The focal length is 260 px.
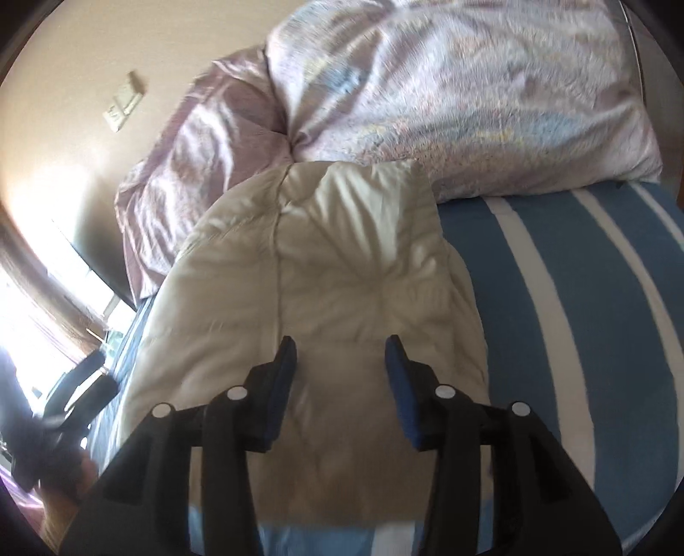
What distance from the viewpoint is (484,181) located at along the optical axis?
248 millimetres

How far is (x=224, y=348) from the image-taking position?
12.5cm

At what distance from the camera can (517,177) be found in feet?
0.756

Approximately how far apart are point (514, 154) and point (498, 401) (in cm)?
24.3

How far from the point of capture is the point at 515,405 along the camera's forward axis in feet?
0.213

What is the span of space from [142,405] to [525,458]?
0.173 m

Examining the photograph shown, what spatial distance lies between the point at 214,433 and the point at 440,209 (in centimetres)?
32.2

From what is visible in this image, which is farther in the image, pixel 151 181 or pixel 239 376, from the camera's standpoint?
pixel 151 181

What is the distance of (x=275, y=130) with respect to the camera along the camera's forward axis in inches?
13.71

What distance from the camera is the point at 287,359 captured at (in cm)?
10.3

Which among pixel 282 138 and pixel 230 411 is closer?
pixel 230 411

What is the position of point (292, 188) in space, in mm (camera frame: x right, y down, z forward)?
(-37, -70, 192)

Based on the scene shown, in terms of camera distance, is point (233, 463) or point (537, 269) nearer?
point (233, 463)

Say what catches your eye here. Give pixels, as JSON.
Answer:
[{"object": "window", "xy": [38, 325]}]

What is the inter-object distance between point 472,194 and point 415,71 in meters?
0.160

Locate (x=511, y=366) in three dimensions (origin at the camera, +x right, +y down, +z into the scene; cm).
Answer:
(12.6, 6.4, 15.7)

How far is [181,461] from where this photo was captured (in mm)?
52

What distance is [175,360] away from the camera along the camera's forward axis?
0.118 meters
